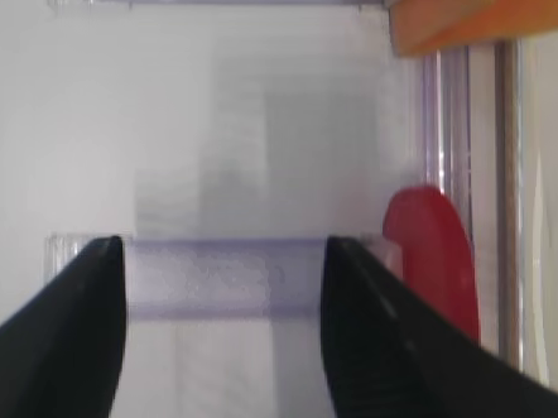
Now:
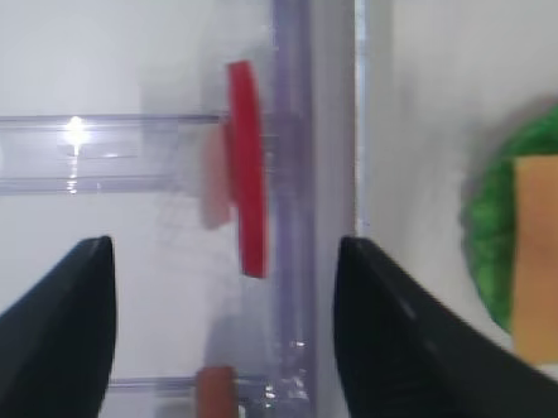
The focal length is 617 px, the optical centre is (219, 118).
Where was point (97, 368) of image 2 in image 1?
on the gripper
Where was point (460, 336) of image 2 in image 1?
on the gripper
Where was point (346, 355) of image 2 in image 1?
on the gripper
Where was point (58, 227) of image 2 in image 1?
[200, 342]
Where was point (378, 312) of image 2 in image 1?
on the gripper
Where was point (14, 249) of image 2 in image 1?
[154, 365]
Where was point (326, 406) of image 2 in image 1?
out of view
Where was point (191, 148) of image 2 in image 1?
hidden
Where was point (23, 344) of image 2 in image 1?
on the gripper
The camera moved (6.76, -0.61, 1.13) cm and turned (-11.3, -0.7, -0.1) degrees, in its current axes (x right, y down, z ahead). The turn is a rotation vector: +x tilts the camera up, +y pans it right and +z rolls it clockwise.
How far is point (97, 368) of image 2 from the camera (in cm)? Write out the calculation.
Match in image 1: it moves with the camera, so can't triangulate
Depth by eye ~ 10.6 cm
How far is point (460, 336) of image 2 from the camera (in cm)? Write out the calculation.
Match in image 1: it moves with the camera, so can't triangulate
Depth by eye ~ 8.2 cm
